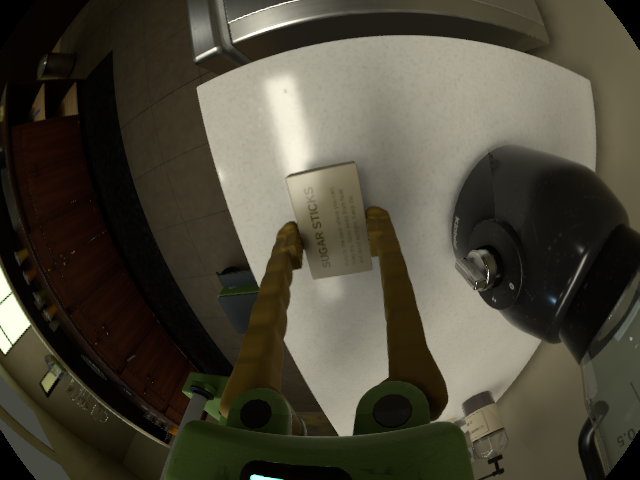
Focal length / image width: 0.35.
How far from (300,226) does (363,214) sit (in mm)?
46

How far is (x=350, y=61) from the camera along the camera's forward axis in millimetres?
153

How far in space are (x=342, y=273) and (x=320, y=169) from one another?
83 mm

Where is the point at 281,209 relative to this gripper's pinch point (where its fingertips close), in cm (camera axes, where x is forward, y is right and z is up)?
(4.6, -4.9, 2.2)

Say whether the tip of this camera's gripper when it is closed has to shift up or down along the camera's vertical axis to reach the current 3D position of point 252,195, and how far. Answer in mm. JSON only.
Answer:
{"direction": "up", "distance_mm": 36}

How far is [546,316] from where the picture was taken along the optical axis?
0.087m

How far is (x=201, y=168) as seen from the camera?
3.590 feet

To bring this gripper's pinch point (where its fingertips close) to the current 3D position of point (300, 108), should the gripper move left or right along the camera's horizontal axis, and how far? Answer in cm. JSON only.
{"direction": "left", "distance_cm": 2.8}

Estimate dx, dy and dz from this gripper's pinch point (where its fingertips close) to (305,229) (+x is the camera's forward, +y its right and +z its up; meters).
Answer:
(-0.009, -0.022, 0.000)

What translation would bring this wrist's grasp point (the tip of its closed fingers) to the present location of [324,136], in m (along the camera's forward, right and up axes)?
(0.013, -0.007, 0.085)

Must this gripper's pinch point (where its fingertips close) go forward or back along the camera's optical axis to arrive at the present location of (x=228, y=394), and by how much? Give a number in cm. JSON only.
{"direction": "back", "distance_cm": 12.0}

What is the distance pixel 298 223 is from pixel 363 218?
4.7 centimetres

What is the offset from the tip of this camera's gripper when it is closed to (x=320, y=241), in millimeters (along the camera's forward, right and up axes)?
(-6, -11, -9)

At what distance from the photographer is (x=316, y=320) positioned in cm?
28.1

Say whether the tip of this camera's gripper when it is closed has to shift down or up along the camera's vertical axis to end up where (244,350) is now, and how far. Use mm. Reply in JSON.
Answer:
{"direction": "down", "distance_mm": 47}

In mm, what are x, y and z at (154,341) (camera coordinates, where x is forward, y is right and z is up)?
(1476, -1481, -908)

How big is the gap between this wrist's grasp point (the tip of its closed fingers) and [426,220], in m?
0.108

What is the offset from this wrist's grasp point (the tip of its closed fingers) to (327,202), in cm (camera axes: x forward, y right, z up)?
(-1.9, -0.6, 1.8)

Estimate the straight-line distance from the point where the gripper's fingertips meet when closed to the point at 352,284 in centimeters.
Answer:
10.2

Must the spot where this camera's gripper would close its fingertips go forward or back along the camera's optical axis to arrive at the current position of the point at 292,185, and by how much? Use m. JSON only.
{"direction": "back", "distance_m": 0.023}
